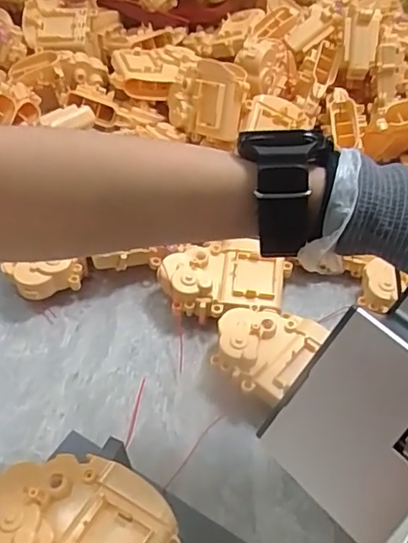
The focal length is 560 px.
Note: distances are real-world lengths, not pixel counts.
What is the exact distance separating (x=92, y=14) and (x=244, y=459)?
48.9cm

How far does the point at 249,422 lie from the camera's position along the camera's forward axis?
15.58 inches

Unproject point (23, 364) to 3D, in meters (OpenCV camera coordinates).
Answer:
(-0.137, 0.071, 0.428)

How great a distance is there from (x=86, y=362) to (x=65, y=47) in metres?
0.348

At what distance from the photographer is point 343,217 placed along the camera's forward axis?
24.2cm

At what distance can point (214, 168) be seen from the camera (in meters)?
0.250

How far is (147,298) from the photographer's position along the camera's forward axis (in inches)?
18.57

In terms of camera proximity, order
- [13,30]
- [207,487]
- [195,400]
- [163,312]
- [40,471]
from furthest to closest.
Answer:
[13,30] → [163,312] → [195,400] → [207,487] → [40,471]

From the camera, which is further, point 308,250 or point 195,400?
point 195,400

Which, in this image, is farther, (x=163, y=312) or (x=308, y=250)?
(x=163, y=312)

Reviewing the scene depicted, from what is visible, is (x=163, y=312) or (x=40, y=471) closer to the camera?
(x=40, y=471)

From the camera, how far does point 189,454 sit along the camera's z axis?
38.1cm

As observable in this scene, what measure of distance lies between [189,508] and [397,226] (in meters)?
0.220

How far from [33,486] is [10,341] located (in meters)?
0.162

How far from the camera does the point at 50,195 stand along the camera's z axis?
24.8cm

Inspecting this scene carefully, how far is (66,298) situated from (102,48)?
1.126 ft

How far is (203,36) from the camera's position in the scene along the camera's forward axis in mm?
639

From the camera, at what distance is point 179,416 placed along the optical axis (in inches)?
15.74

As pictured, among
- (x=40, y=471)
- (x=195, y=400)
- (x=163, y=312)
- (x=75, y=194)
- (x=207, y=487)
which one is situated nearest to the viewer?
(x=75, y=194)

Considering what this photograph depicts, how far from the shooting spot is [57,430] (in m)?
0.396

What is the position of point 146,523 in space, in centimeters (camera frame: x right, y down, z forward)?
(-3.0, 13.3, 29.4)

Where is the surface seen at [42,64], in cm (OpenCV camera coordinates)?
(-16.7, -21.4, 58.8)

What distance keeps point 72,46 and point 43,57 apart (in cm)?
3.3
